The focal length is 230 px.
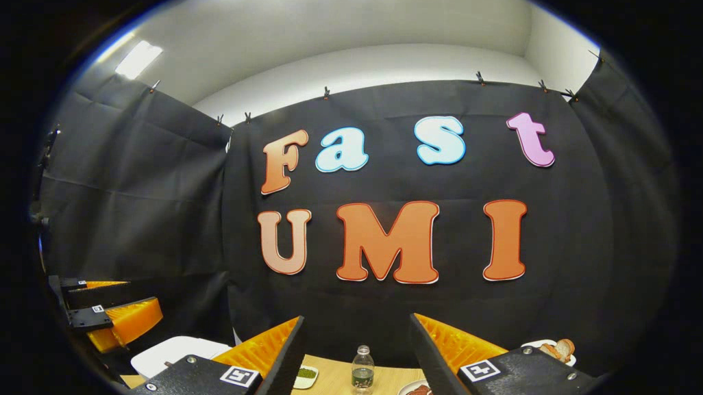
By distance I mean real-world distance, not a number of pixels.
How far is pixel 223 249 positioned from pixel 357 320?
81.8 centimetres

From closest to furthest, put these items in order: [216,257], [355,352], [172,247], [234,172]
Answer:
[355,352]
[172,247]
[216,257]
[234,172]

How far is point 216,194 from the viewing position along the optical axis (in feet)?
3.54

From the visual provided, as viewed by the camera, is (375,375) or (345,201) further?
(345,201)

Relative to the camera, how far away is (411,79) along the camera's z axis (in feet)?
3.62

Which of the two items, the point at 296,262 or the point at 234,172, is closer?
the point at 296,262

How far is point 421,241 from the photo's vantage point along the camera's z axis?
2.256 feet

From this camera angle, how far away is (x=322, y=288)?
0.76 metres

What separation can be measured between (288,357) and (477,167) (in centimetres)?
80.9

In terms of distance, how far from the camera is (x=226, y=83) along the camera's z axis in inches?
67.99

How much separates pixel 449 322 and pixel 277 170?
1.00 metres

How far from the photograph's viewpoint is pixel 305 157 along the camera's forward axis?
37.64 inches

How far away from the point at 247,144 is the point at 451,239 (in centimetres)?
115.4

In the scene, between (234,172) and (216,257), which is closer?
(216,257)

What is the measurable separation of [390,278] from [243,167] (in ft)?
3.16

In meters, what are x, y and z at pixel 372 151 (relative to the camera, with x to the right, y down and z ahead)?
(0.081, -0.206, 0.850)

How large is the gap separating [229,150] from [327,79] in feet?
2.72

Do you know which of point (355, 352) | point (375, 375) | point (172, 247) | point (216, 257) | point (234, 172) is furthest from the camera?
point (234, 172)

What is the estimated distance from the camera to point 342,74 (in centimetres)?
127.5

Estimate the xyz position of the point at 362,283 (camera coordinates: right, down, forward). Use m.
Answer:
(0.038, 0.342, 0.720)

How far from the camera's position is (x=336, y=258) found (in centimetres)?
77.6

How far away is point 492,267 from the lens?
0.58m

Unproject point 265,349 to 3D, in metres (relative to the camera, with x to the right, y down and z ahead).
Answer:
(-0.048, 0.093, 0.087)
